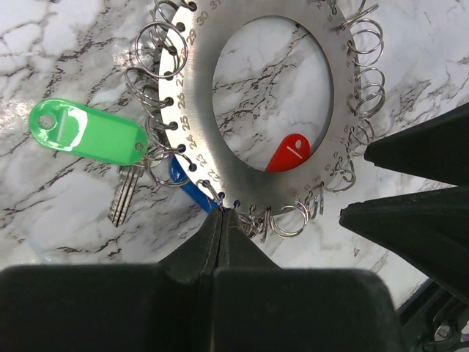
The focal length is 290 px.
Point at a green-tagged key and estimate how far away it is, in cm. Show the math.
Position in the image: (70, 127)
Opposite edges: (81, 155), (95, 109)
Apparent size = sqrt((95 - 81)^2 + (155 - 109)^2) = 48 px
Real size: about 2.2 cm
Distance = focal length * real size / apparent size = 290 * 2.2 / 48 = 13.3 cm
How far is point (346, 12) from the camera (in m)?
0.18
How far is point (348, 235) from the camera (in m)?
0.23
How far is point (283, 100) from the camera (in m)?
0.17
